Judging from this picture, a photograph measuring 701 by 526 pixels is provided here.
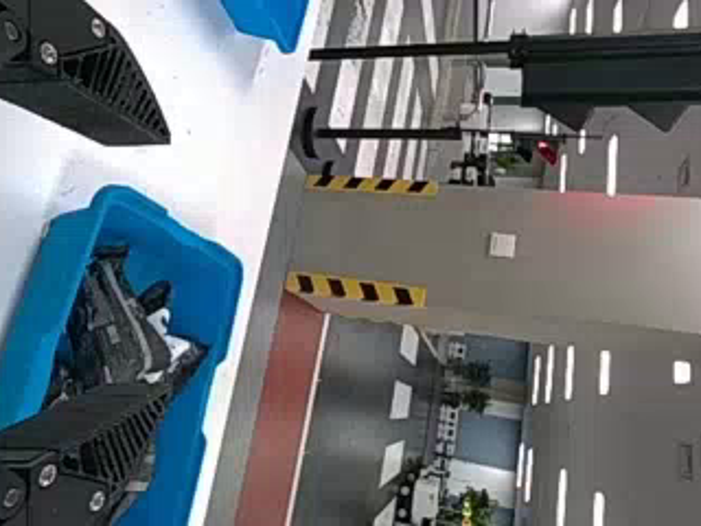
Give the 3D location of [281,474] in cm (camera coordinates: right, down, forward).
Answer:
(-44.3, 135.7, 303.6)

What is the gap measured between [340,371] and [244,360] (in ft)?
6.085

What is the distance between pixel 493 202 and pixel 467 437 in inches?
438.47

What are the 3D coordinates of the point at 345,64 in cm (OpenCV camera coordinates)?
(-4.0, -140.5, 335.3)

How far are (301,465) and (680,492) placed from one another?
2878 millimetres

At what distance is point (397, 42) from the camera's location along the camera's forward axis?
15.610 ft

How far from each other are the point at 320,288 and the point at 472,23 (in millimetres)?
8025

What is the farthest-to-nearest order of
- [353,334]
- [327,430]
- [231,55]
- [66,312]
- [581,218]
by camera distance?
[353,334] → [327,430] → [581,218] → [231,55] → [66,312]

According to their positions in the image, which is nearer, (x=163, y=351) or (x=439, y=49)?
(x=163, y=351)

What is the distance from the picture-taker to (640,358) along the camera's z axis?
15.843ft

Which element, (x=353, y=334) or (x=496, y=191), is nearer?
(x=496, y=191)

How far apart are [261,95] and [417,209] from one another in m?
2.010

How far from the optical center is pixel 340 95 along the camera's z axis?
331.0cm

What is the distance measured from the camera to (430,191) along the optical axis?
2.680 meters

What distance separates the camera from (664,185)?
459.4 cm

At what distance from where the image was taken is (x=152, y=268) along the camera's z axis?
512 millimetres

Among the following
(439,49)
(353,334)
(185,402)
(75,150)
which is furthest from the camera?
(353,334)

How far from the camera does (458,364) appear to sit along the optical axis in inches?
487.34

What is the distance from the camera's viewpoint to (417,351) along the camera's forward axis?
27.859 ft

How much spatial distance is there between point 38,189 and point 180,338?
7.50 inches

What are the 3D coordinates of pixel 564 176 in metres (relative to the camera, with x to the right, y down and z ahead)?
(3.879, -1.576, 8.715)

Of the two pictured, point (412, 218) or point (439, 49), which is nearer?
point (439, 49)

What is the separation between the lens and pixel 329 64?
3052 mm
